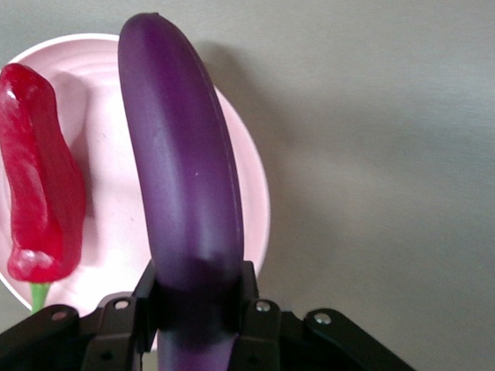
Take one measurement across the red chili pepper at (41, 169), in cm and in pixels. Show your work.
Actual span ≈ 12.4 cm
Edges: (34, 70), (50, 284)
Span in pixels = √((50 - 34)² + (284 - 70)²) = 215 px
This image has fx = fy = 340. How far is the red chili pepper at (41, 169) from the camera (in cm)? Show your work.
Depth = focal length · actual span / span in pixels = 340 · 12.4 / 215 = 19.6 cm
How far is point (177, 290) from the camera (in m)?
0.12
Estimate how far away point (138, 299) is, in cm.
12.2
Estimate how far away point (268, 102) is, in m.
0.20
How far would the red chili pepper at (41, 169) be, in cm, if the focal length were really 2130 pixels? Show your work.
Depth = focal length · actual span / span in pixels = 2130 · 12.4 / 215 = 122.8 cm
